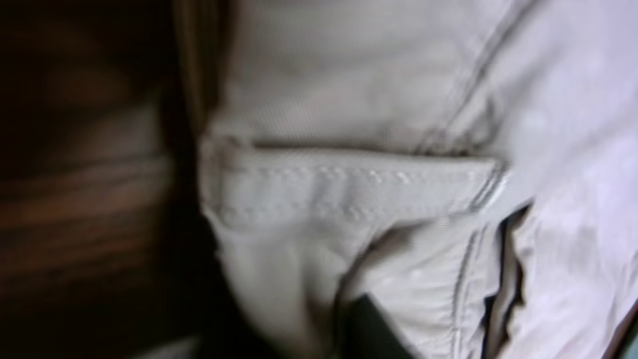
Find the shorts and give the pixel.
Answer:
(398,189)

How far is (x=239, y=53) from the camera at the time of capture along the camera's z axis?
0.235 feet

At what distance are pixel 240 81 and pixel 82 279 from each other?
0.057m

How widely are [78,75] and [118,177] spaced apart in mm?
21

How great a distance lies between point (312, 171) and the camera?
0.082 metres

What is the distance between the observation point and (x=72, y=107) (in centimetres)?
6.1

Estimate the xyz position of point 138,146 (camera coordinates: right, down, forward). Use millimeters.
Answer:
(-39, -7, 68)

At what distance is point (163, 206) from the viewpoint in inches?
2.93

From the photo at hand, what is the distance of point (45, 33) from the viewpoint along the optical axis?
0.183 feet

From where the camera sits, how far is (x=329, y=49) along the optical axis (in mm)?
81

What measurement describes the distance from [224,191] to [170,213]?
0.047 feet

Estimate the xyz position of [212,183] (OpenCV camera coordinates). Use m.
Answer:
(-0.025, 0.001, 0.074)

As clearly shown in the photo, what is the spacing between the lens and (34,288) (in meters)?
0.067

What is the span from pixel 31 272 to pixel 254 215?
1.83 inches

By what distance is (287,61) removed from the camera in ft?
0.251
